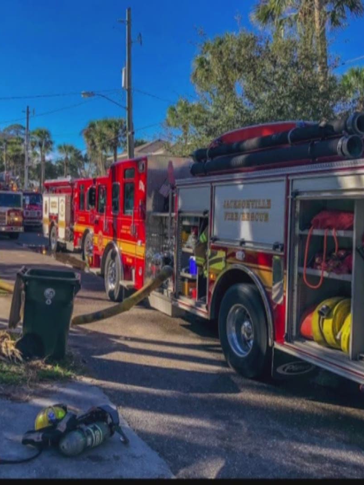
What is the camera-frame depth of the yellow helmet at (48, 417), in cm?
427.0
